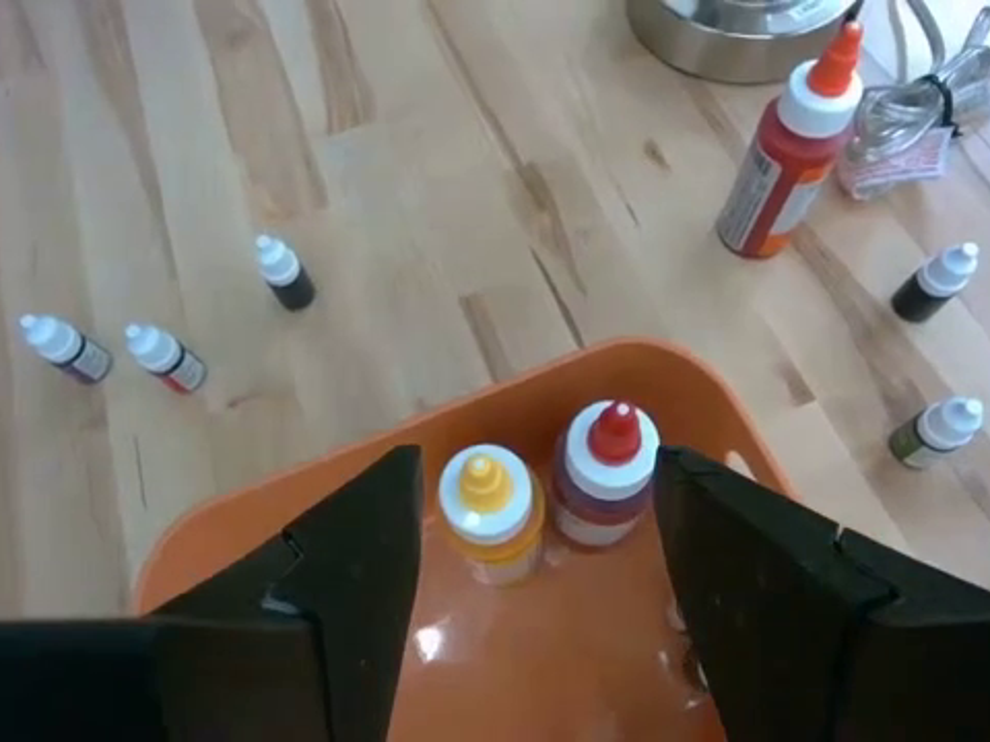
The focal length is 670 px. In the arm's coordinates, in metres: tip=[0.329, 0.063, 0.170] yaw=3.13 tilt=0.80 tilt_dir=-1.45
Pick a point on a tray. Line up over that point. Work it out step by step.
Tray: pixel (545, 658)
Where the gripper would land: (573, 597)
Offset right in the picture ~ -0.012 m
Offset up in the picture ~ -0.022 m
Picture right, in the arm's axes = (cos(yaw), sin(yaw)) = (cos(3.13), sin(3.13)) = (-1.000, 0.012)
Picture up, in the arm's axes = (-sin(yaw), cos(yaw)) = (-0.012, -1.000)
Move = offset right * picture right + offset up * picture up = -0.012 * (-1.000, 0.012) + (-0.022) * (-0.012, -1.000) = (0.012, 0.022) m
Target = tip + move = (0.329, 0.063) + (0.012, 0.022) = (0.341, 0.085) m
Length of the move = sqrt(0.012**2 + 0.022**2) = 0.025 m
Lined up before the move (within 0.02 m)? 0.025 >= 0.02, so no
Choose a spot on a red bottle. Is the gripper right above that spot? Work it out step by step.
Red bottle: pixel (803, 135)
Where the gripper would land: (573, 597)
Offset right in the picture ~ 0.096 m
Offset up in the picture ~ 0.160 m
Picture right, in the arm's axes = (cos(yaw), sin(yaw)) = (cos(3.13), sin(3.13)) = (-1.000, 0.012)
Picture up, in the arm's axes = (-sin(yaw), cos(yaw)) = (-0.012, -1.000)
Move = offset right * picture right + offset up * picture up = 0.096 * (-1.000, 0.012) + 0.160 * (-0.012, -1.000) = (-0.098, -0.159) m
Target = tip + move = (0.329, 0.063) + (-0.098, -0.159) = (0.231, -0.096) m
Length of the move = sqrt((-0.098)**2 + (-0.159)**2) = 0.187 m
Lined up (within 0.02 m)? 0.187 >= 0.02, so no
